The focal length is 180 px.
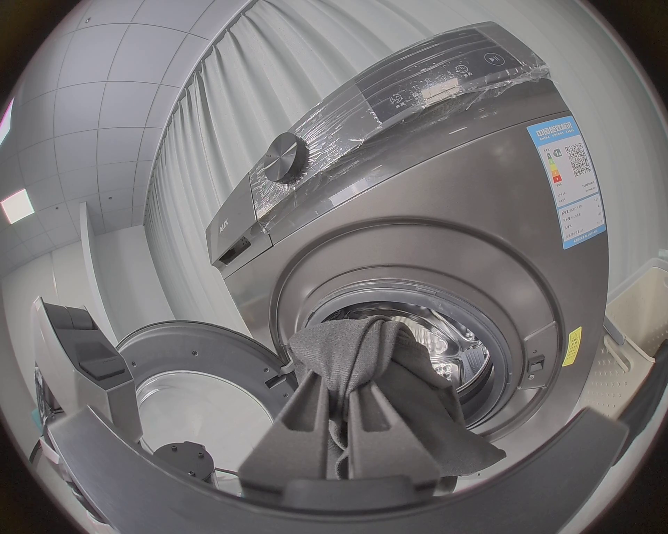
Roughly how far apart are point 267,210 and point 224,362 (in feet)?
0.888

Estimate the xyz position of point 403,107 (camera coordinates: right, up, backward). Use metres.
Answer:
(0.060, 0.138, -0.120)

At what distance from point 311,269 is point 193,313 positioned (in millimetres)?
2644

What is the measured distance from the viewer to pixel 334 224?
0.642 ft

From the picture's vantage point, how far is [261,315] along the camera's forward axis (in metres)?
0.333

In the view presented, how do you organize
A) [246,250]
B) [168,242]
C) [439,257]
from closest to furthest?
1. [439,257]
2. [246,250]
3. [168,242]

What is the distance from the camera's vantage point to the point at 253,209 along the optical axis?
242mm

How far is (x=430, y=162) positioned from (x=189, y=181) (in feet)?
6.299

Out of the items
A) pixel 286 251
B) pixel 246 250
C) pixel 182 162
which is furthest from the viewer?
pixel 182 162

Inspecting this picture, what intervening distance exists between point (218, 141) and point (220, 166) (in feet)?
0.579

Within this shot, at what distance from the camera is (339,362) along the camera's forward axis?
0.207ft

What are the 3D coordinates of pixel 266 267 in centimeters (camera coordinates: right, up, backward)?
(-10.7, -0.1, -27.5)

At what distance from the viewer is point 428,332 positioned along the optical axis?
0.492 meters

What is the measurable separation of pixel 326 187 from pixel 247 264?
0.202m

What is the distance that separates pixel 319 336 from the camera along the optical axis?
0.251 ft

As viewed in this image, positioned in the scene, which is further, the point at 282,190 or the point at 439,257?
the point at 282,190

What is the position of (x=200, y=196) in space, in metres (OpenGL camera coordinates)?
(-1.079, 0.564, -1.199)

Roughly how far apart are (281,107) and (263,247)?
37.02 inches

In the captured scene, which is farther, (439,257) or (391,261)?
(391,261)

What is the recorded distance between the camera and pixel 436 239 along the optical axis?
0.515 ft

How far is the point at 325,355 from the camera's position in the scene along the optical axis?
6.7 centimetres

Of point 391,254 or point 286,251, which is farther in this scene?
point 286,251

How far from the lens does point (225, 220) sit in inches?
11.72
